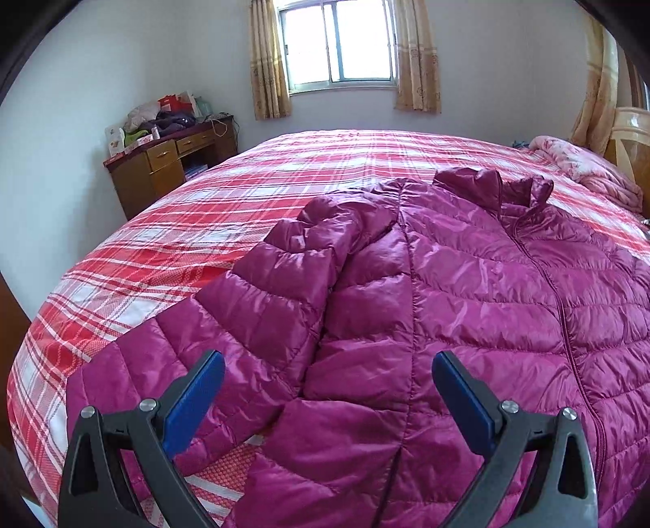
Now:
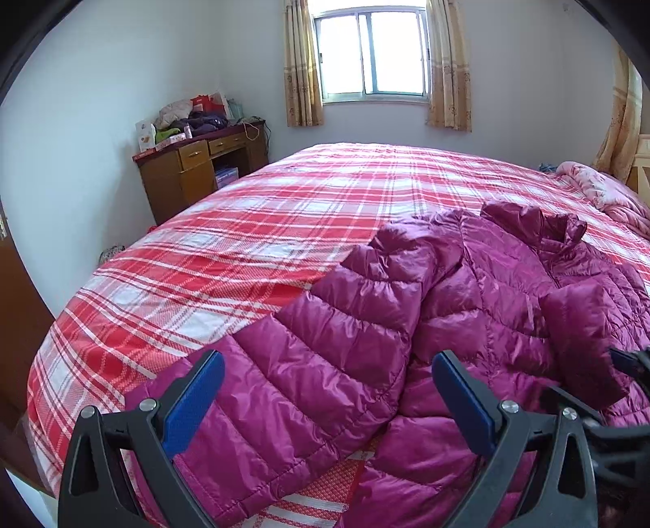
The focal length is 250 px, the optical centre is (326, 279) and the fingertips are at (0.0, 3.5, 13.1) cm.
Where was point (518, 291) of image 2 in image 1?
[469, 255]
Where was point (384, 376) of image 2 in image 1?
[281, 352]
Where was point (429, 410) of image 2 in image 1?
[329, 393]
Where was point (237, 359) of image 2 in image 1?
[153, 339]
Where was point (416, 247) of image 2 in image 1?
[337, 214]
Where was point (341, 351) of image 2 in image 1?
[246, 327]
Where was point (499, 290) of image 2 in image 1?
[438, 253]
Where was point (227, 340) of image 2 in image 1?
[149, 322]
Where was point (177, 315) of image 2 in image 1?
[119, 306]
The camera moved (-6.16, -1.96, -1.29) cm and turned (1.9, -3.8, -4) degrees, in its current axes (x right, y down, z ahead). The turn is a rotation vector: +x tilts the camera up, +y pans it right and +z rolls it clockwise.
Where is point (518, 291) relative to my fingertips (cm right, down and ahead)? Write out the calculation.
Match in image 1: (469, 255)
Lens distortion: too large to triangulate
Depth: about 20.9 cm
Right of the camera: about 20.6 cm
Down from the camera: about 1.3 cm
From the fingertips = (right, down, depth) - fingertips = (20.6, 1.3, 20.9) - (0.0, 3.5, 13.1) = (20.6, -2.2, 7.8) cm
Between the fingers? no
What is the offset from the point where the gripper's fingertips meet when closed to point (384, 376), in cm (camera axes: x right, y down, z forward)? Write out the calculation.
Match in image 1: (281, 352)
Lens distortion: small
With the camera's turn undone = (281, 352) rotated by (-1.9, 3.8, 4) degrees = (292, 358)
Disparity in x = 292 - 384 = -92 px
Pixels from centre = 292 - 326 = -34 px
Depth = (focal length * move right - pixels from centre * move ahead) / disparity = (250 * (-6.16) - (-34) * (-1.29)) / (-92) = (-1540 - 43.86) / (-92) = -1583.86 / (-92) = 17.2 cm
Right of the camera: about 4.3 cm
Down from the camera: about 7.2 cm
From the fingertips = (right, down, depth) - fingertips = (4.3, 7.2, 17.2) - (0.0, 3.5, 13.1) = (4.3, 3.7, 4.1) cm
Between the fingers? no
